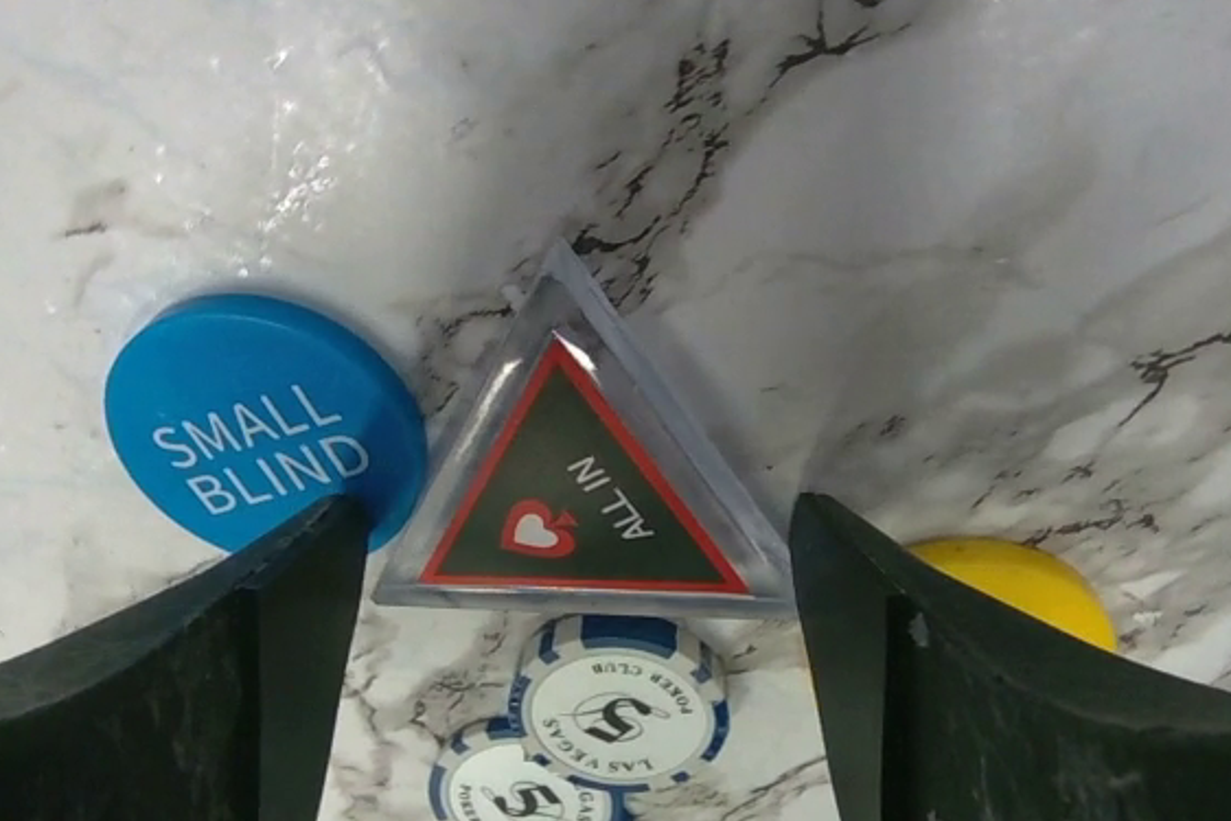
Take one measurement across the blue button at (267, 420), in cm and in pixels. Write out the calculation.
True size ≈ 5.0 cm
Edge pixels: (108, 423), (421, 418)
Size in the image = sqrt((421 - 108)^2 + (423 - 418)^2) = 313 px
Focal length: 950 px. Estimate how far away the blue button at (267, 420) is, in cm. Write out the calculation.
Distance from the camera = focal length * true size / size in the image = 950 * 5.0 / 313 = 15.2 cm
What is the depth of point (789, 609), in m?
0.160
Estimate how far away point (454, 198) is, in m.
0.126
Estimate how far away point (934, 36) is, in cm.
10.9
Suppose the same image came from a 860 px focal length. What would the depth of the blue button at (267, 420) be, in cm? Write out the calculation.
Distance from the camera = focal length * true size / size in the image = 860 * 5.0 / 313 = 13.7 cm
